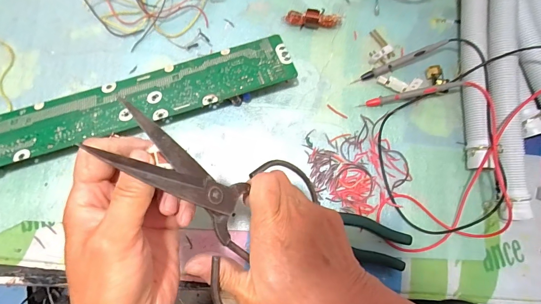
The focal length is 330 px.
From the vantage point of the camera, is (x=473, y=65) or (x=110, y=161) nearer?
(x=110, y=161)

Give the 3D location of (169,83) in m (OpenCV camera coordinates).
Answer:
(-0.138, -0.093, 0.446)

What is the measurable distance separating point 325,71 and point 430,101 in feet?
0.511

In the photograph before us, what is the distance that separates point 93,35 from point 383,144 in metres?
0.444

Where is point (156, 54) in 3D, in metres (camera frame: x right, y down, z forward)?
(-0.165, -0.141, 0.469)

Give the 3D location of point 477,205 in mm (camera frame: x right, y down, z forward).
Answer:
(272, 70, 428)

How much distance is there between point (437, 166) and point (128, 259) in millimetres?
409

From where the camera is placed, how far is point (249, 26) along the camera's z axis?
1.569 feet

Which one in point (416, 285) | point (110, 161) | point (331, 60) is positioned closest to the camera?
point (110, 161)

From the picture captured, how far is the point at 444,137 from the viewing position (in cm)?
45.2

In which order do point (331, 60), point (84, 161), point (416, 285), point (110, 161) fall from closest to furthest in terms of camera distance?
point (110, 161) → point (84, 161) → point (416, 285) → point (331, 60)

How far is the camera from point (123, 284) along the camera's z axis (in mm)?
177

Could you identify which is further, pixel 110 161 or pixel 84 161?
pixel 84 161

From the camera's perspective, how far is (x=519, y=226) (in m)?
0.434

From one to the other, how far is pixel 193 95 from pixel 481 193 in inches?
16.07

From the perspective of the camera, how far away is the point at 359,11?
0.484 metres

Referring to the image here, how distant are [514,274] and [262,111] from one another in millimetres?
396

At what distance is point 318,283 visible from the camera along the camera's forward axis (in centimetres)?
22.5

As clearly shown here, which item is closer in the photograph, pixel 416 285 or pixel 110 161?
pixel 110 161

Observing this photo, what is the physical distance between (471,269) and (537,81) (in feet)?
0.845

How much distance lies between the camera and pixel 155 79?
17.82 inches

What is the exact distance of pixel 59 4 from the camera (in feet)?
1.577

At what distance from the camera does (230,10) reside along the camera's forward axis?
48.2 centimetres
